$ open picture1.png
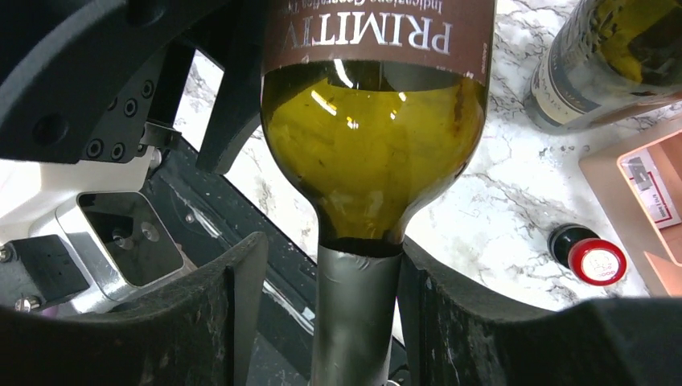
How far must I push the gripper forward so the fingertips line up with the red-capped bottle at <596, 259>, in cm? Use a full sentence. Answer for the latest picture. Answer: Ignoring sideways offset, the red-capped bottle at <596, 259> is ahead of the fingertips along the tool axis by 4.7 cm.
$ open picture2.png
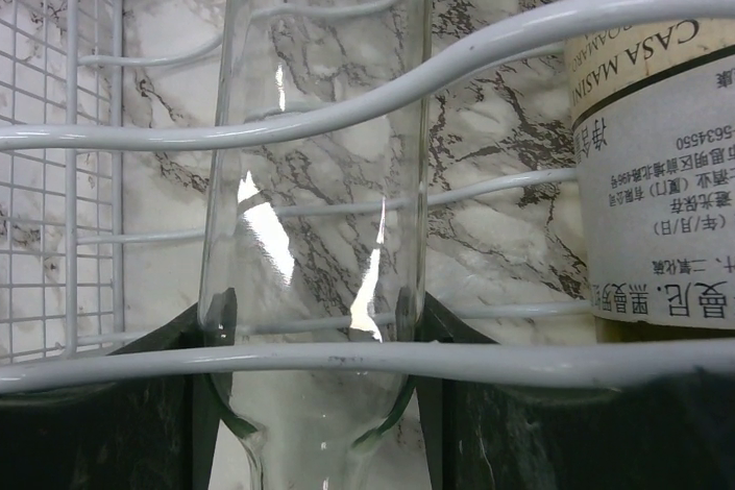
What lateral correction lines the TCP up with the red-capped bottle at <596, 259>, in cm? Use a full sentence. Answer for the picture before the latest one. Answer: Measured left/right from the fingertips, the red-capped bottle at <596, 259> sits 19.5 cm right.
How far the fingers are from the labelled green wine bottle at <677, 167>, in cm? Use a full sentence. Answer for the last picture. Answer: The gap from the gripper tips to the labelled green wine bottle at <677, 167> is around 10.1 cm.
